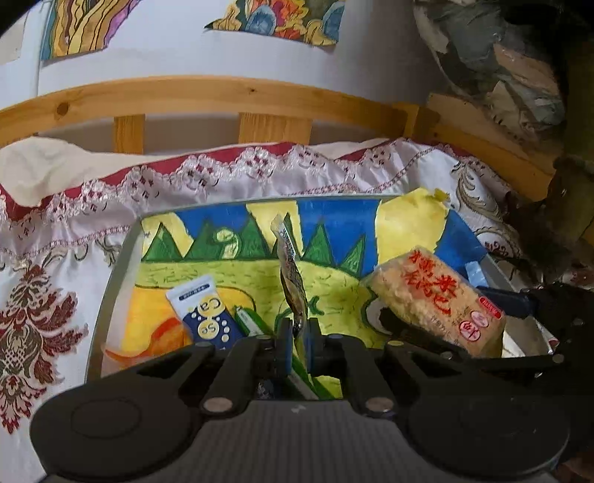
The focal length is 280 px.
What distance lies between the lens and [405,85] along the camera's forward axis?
1.573 feet

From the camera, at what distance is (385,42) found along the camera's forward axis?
1.345 feet

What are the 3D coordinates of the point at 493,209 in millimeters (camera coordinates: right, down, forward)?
(244, -61, 281)

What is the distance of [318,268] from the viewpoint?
0.853 ft

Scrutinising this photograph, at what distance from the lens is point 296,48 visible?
1.226ft

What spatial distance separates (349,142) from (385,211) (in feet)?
0.584

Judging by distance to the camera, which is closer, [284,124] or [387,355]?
[387,355]

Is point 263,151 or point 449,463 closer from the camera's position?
point 449,463

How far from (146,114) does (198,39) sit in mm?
153

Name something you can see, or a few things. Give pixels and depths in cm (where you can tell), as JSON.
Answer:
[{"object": "wooden bed rail", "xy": [237, 93], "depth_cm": 33.3}, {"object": "white patterned bedspread", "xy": [48, 282]}, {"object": "green stick packet", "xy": [252, 321], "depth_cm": 19.2}, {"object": "thin clear packet", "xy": [291, 277]}]

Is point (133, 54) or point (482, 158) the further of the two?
point (482, 158)

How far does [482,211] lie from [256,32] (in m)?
0.432

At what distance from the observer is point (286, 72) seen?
395 millimetres

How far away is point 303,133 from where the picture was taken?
41.0cm

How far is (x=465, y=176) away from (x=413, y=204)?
0.333ft

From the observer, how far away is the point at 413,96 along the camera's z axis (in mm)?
500

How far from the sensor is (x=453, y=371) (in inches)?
2.75

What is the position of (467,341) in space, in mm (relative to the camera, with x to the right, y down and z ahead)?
(99, 49, 136)
